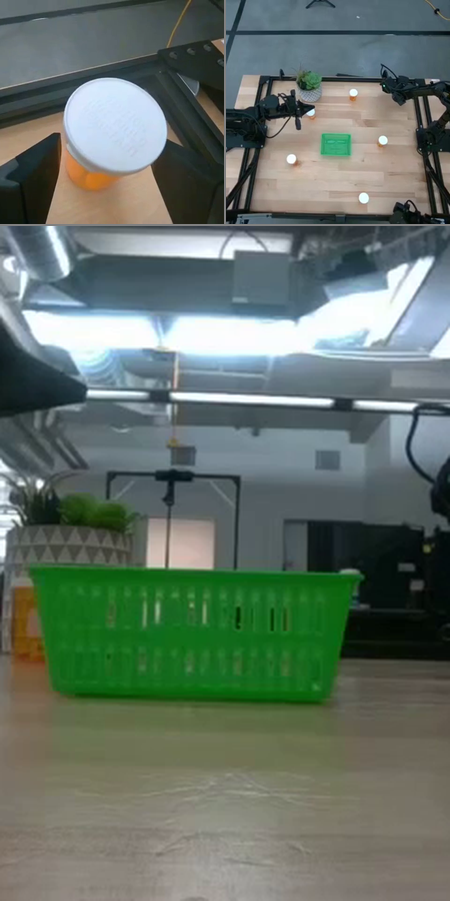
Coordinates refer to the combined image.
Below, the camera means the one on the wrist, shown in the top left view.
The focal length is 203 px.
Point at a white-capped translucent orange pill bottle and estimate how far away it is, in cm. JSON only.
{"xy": [114, 138], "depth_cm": 7.8}
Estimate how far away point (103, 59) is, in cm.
138.8
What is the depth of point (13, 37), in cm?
139.0
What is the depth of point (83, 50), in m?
1.410
